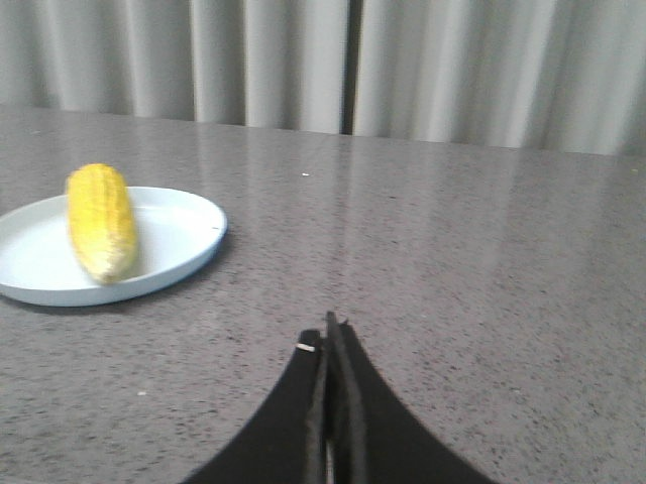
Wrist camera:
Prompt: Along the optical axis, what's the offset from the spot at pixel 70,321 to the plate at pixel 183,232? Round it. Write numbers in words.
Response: Eleven centimetres

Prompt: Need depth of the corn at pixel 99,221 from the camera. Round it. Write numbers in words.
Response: Thirty-five centimetres

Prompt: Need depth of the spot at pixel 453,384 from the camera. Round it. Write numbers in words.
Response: Twenty-nine centimetres

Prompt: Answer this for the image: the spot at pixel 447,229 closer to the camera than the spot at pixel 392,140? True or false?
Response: True

